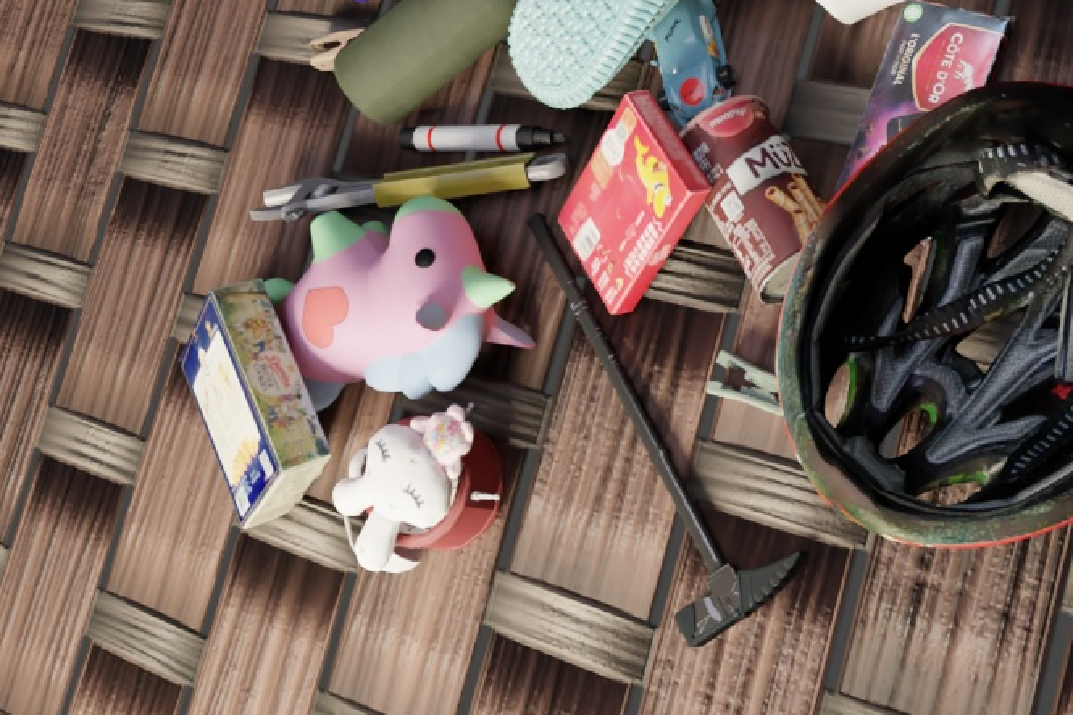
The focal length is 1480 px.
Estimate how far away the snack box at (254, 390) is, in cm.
108.5
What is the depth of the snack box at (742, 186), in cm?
96.0
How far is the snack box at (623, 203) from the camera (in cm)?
99.8
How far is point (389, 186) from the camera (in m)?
1.112
